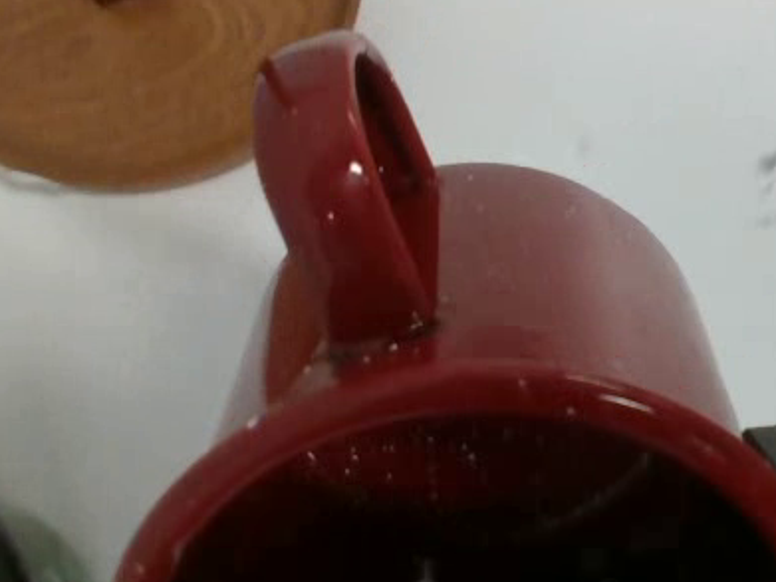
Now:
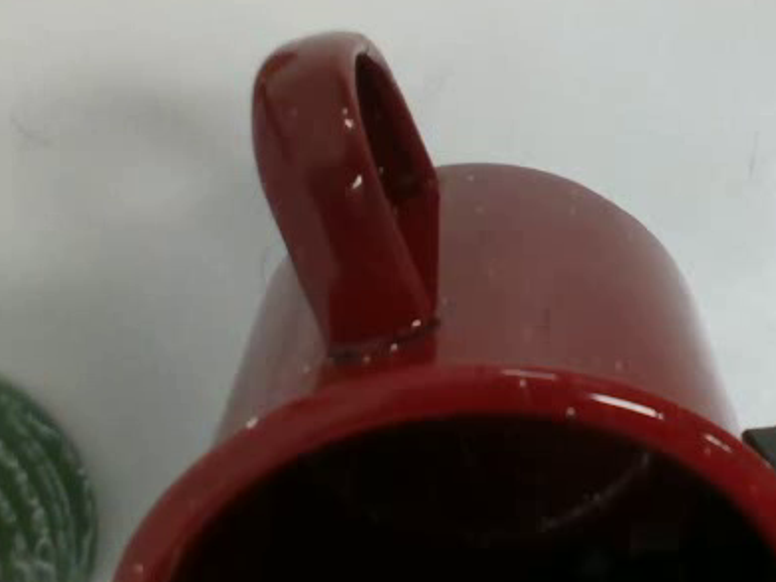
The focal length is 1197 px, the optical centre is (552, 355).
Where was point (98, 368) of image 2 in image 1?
hidden
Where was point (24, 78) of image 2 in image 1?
[177, 314]
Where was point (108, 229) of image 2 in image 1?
[194, 441]
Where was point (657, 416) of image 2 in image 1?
moved
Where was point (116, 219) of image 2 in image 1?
[203, 435]
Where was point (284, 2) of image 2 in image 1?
hidden
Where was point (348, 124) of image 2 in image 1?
moved
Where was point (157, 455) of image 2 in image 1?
out of view
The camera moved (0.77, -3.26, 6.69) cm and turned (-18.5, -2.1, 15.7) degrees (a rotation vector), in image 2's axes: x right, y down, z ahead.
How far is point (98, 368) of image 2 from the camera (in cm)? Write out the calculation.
Same point in image 1: hidden, so can't triangulate
Depth ~ 29.3 cm
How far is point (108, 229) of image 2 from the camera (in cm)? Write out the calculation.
Same point in image 1: (194, 441)
Lens distortion: small
Corrected for the turn = (194, 441) rotated by (18.5, 2.1, -15.7) degrees = (219, 144)
Shift in x = 219 - 108 = 111 px
Pixels from centre = 219 - 552 = -333 px
Depth = (focal length * move right - pixels from centre * move ahead) / shift = (1197 * 0.77 - (-333) * 6.69) / 111 = (921.69 - (-2227.77)) / 111 = 3149.46 / 111 = 28.4 cm
